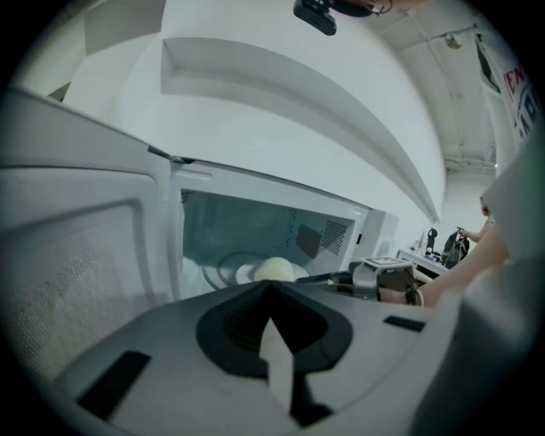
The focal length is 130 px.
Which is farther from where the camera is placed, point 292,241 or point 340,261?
point 292,241

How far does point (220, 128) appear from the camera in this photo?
0.388m

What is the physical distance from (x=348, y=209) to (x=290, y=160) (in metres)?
0.369

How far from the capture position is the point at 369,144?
0.627 m

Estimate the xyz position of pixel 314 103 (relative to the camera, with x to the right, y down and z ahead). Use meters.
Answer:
(0.199, -0.544, 0.471)

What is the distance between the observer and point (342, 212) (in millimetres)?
202

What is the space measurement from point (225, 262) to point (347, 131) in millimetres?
817

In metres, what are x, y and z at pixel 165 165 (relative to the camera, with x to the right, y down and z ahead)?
(-0.095, -0.047, 0.090)

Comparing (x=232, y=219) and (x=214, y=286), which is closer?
(x=214, y=286)

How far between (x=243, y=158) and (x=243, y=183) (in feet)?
1.170

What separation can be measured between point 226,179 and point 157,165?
0.222ft

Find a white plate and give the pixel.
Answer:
(248,275)

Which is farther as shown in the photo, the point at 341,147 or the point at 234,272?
the point at 341,147

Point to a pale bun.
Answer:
(275,269)

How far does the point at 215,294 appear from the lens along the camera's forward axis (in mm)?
74

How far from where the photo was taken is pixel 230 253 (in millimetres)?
355

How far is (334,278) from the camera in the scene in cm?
17.4

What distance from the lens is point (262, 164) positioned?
0.464 m

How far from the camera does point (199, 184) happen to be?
0.405 feet
